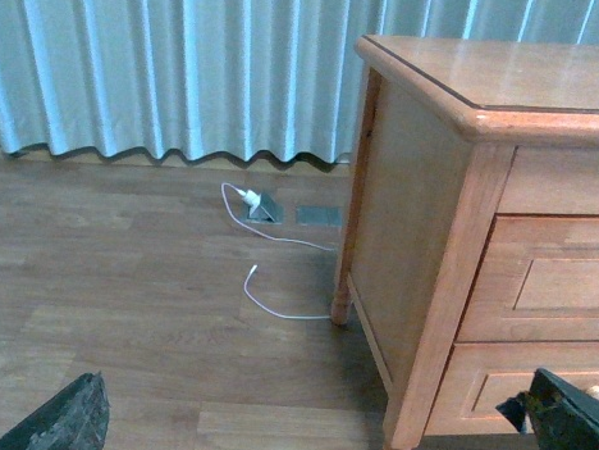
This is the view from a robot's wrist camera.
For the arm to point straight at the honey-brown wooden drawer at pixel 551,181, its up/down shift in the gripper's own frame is 0.067 meters down.
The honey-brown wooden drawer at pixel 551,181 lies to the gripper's right.
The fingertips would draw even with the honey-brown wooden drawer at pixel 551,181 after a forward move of 0.341 meters.
